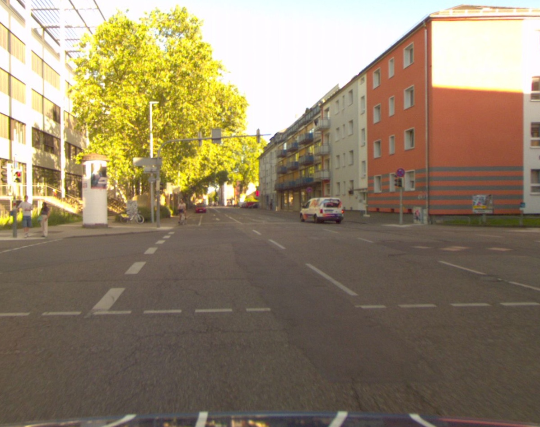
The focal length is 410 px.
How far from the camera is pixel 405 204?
2970cm

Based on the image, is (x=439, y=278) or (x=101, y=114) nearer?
(x=439, y=278)

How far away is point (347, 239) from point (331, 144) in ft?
98.3

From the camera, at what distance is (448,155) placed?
86.1ft

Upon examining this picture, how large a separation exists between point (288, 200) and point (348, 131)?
32.7 m

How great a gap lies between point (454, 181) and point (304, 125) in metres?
33.2

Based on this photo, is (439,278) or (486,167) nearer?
(439,278)

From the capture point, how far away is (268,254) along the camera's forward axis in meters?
12.3

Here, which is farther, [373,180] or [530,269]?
[373,180]

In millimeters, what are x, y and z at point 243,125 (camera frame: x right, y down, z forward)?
(-2316, -7038, 33002)

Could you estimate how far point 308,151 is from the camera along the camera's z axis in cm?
5629

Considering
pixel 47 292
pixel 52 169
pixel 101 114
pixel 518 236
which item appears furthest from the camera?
pixel 52 169

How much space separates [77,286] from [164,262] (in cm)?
300

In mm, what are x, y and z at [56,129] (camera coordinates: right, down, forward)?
(-24007, -9480, 42739)

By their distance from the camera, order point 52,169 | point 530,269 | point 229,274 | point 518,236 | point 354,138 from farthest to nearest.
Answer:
point 52,169 → point 354,138 → point 518,236 → point 530,269 → point 229,274

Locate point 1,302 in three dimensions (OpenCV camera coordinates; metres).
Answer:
(-4.42, 1.46, 6.14)

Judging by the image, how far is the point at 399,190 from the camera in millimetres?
30593

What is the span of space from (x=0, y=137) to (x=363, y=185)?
1206 inches

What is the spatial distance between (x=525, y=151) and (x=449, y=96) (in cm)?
550

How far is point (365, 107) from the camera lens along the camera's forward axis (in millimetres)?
37047

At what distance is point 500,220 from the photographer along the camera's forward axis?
24489 mm

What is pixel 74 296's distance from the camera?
6.71m

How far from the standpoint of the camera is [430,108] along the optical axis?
26457 mm
